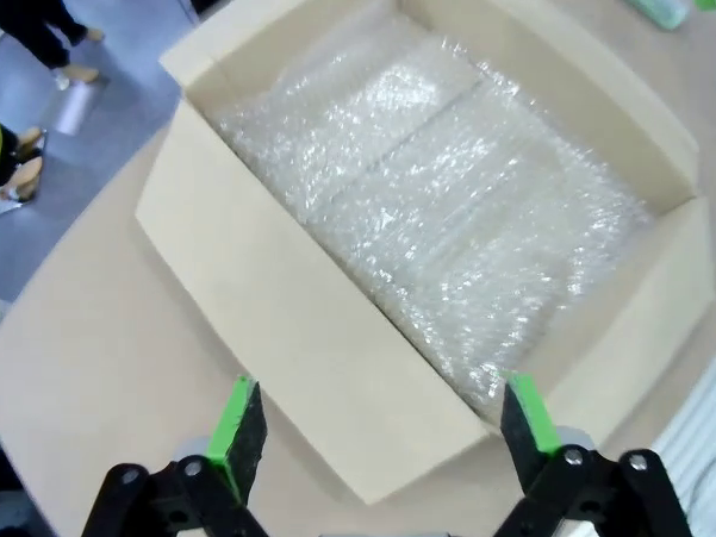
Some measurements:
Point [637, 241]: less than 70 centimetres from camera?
yes

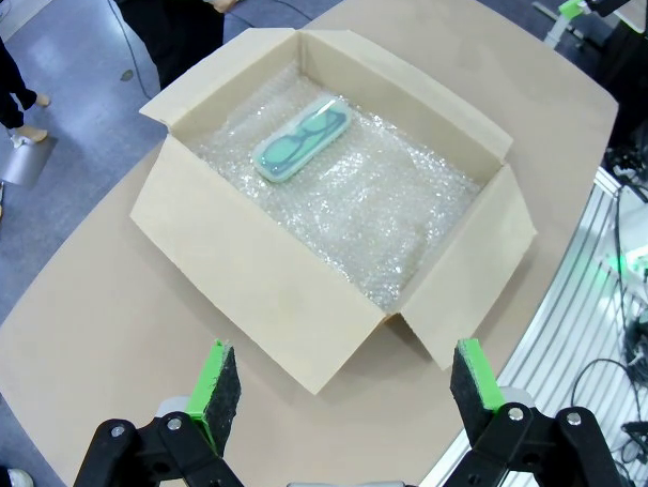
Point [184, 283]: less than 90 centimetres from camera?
yes

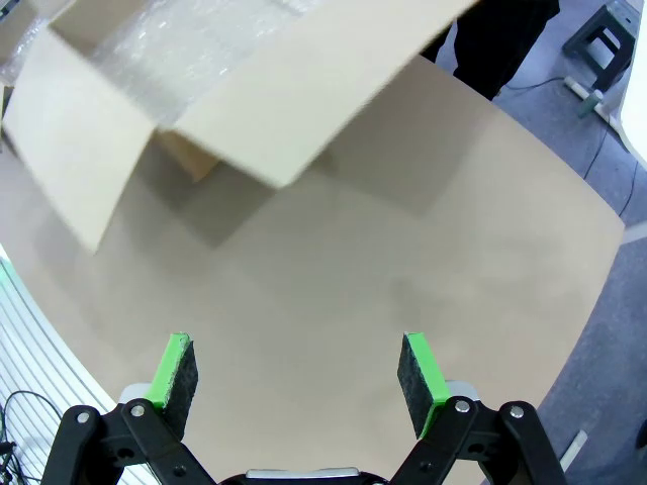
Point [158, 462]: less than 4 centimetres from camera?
no

